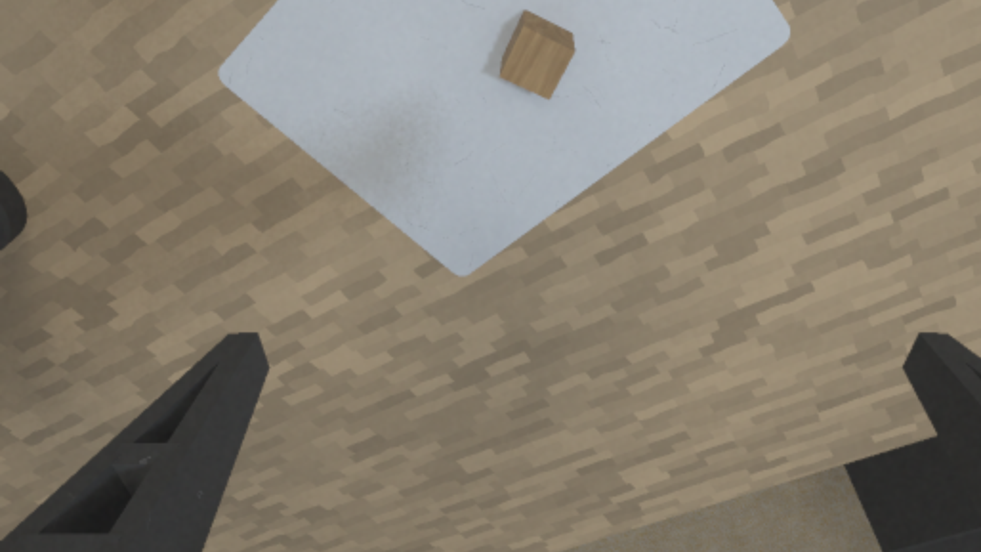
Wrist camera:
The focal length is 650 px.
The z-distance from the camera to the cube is 379 millimetres.
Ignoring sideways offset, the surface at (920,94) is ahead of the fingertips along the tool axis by 328 millimetres.
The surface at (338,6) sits 355 millimetres from the gripper's fingertips.
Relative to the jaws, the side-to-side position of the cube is 6 millimetres to the left.
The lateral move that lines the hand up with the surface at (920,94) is 250 millimetres to the right.
